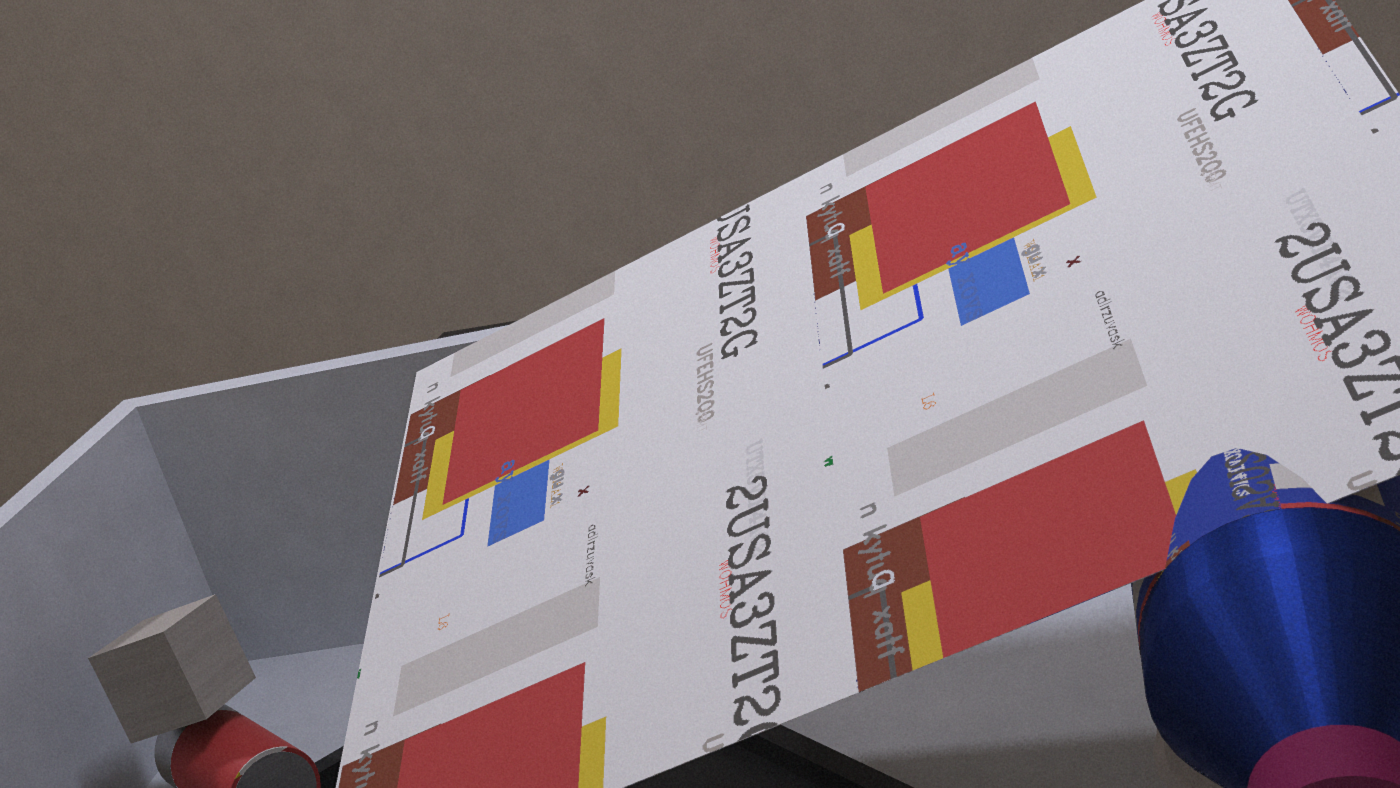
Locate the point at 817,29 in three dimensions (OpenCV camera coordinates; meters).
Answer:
(0.193, -0.599, 2.871)

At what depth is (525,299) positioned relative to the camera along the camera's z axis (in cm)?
322.0

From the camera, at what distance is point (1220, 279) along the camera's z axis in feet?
1.297

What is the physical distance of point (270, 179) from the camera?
3254 mm

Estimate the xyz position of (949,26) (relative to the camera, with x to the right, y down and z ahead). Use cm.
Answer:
(40.2, -59.1, 281.3)

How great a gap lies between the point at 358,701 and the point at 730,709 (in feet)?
0.408

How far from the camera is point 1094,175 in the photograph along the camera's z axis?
450mm

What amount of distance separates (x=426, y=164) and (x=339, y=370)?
2557 mm

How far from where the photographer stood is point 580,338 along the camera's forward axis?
53.2 centimetres

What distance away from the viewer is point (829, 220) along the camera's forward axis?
0.504m

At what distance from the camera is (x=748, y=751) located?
1.826 feet

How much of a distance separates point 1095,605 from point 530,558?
220 millimetres

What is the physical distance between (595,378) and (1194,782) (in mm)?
202

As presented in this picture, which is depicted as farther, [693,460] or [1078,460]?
[693,460]

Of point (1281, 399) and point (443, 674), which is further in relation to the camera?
point (443, 674)

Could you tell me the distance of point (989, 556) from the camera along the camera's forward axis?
37.2cm

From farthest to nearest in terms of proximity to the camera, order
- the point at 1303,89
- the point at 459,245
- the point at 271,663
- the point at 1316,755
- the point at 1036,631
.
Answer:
the point at 459,245
the point at 271,663
the point at 1036,631
the point at 1303,89
the point at 1316,755
